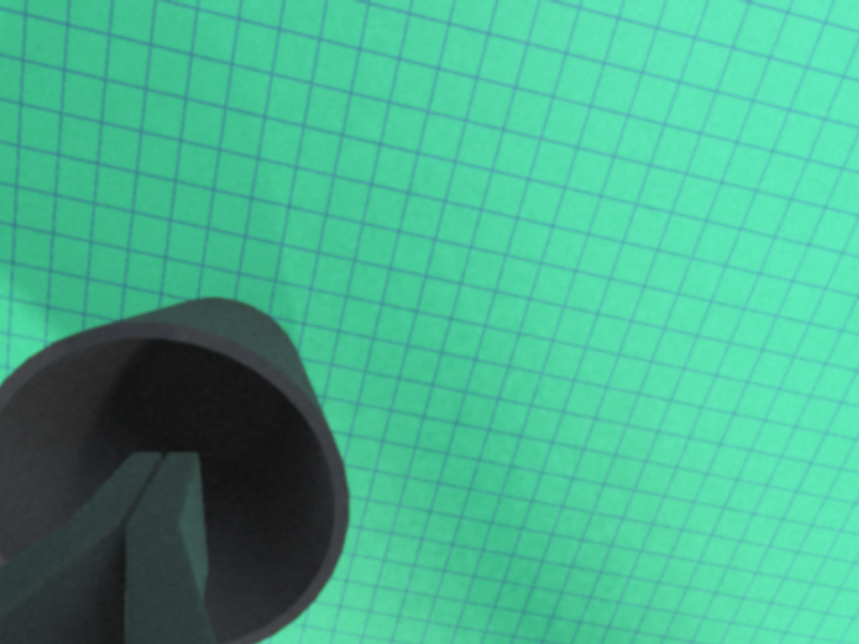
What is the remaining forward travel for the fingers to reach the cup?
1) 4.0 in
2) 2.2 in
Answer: 1
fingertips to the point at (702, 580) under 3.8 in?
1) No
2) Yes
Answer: 1
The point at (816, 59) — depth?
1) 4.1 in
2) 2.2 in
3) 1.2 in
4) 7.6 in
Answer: 4
